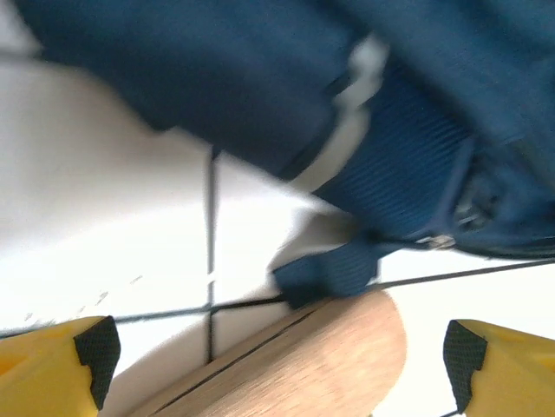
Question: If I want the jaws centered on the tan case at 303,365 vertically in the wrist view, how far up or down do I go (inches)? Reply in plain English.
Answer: Should be 1.8 inches down.

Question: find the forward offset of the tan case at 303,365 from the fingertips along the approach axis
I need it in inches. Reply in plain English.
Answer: About 1.1 inches.

